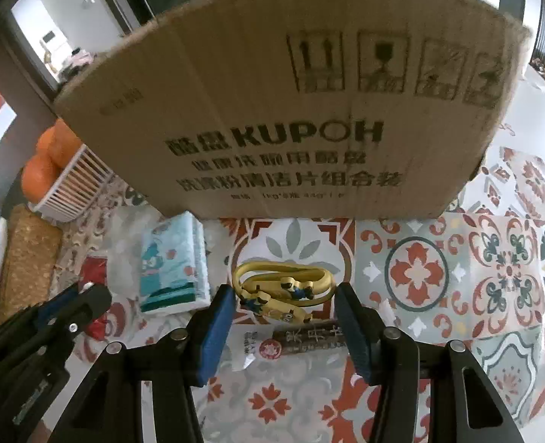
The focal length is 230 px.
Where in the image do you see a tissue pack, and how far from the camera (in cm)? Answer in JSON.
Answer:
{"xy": [175, 266], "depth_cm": 15.3}

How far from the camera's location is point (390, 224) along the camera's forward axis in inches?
6.18

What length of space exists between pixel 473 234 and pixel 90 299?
27.3 cm

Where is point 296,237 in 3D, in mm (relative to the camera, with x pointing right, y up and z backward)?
(18, -12, -171)

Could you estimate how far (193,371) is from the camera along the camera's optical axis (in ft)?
0.199

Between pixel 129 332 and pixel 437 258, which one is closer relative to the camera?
pixel 437 258

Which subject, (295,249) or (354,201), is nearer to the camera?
(354,201)

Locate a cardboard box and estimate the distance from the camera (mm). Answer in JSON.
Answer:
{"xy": [280, 118], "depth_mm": 87}

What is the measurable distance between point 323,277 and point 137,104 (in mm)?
123

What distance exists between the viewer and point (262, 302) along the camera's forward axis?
0.364ft

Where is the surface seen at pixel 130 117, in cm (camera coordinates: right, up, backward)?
(-6.9, 5.0, -9.0)

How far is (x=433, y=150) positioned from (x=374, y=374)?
0.096m

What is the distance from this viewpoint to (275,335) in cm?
13.1

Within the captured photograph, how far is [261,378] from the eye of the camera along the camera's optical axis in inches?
5.19

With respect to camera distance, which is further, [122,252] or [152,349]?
[122,252]

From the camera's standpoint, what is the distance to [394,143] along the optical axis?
88 mm

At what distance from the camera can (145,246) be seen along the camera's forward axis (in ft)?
0.564

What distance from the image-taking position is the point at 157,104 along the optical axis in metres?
0.083

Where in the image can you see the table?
(508, 270)

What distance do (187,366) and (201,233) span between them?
0.132 m
